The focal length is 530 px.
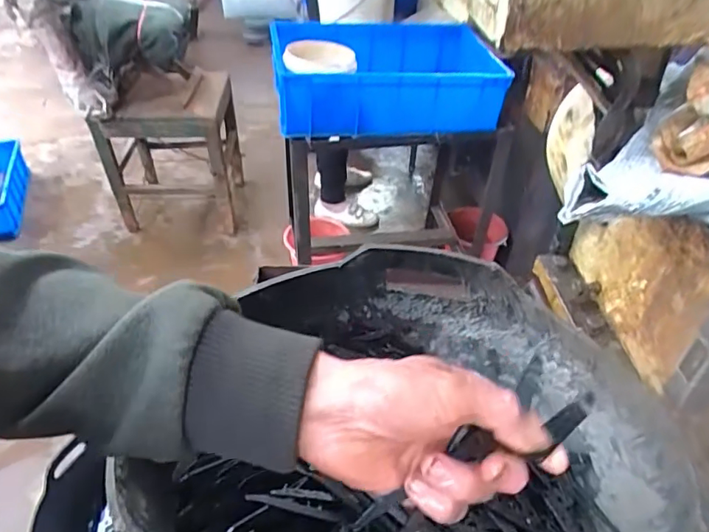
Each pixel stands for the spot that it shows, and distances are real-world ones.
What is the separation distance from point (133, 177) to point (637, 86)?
2.313 metres

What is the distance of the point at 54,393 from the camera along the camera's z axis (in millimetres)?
273

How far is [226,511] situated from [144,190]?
6.086 feet

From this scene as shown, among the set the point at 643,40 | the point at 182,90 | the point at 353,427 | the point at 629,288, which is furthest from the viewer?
the point at 182,90

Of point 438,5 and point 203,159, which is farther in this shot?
point 203,159

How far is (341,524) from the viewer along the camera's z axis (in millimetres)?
418

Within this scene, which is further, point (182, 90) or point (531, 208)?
point (182, 90)

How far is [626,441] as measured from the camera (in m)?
0.470

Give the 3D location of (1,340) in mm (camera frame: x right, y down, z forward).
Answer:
(-181, 38, 273)

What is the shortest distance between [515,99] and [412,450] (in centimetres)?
153.7

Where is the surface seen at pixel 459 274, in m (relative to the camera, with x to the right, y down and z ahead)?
(0.106, 0.009, 0.538)

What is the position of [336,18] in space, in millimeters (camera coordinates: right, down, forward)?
(-52, -721, 1545)

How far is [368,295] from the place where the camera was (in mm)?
577

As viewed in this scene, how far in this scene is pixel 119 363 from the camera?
0.279 m

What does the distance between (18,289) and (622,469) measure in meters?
0.483

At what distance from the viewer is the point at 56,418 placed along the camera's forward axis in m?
0.283

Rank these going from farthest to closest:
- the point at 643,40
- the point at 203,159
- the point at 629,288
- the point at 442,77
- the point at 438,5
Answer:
the point at 203,159 > the point at 438,5 > the point at 442,77 > the point at 629,288 > the point at 643,40

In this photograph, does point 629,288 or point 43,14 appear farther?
point 43,14

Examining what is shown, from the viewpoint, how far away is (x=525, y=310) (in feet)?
1.727

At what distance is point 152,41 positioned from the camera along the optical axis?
161.2cm

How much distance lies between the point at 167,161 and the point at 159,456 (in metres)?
2.272

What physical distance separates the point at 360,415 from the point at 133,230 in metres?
2.190

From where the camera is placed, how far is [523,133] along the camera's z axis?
1.654 metres
